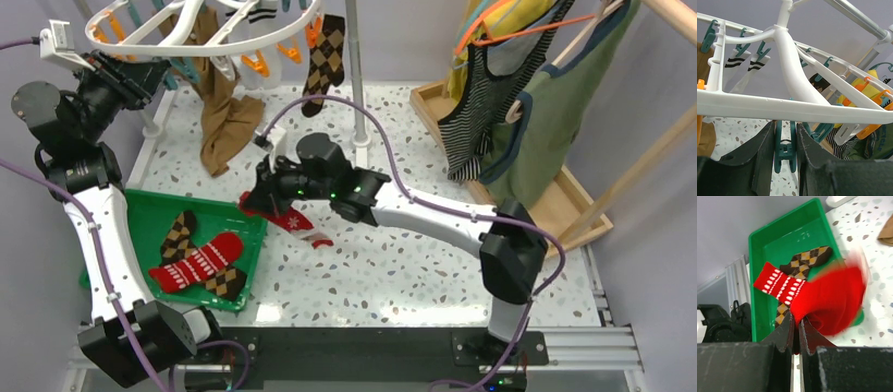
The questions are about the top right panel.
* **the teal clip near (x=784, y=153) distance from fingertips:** 26mm
